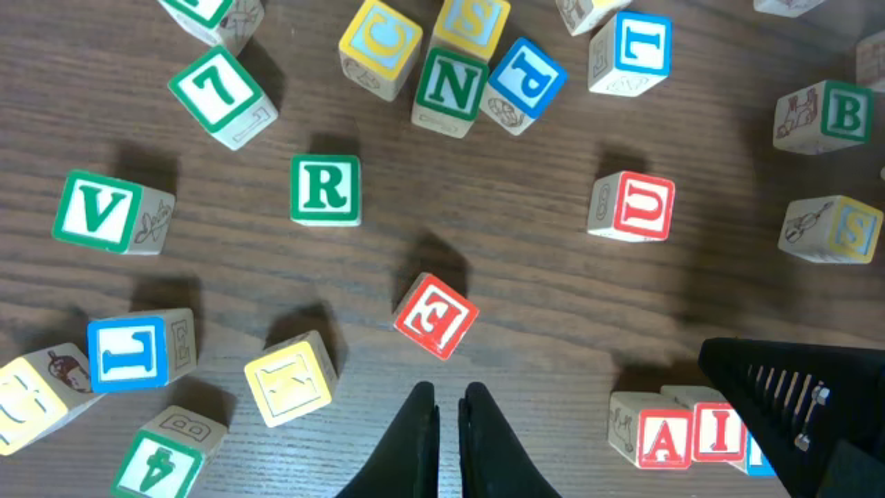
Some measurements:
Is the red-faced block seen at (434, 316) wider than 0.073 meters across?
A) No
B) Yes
A)
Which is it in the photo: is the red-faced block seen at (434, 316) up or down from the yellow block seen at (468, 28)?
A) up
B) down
B)
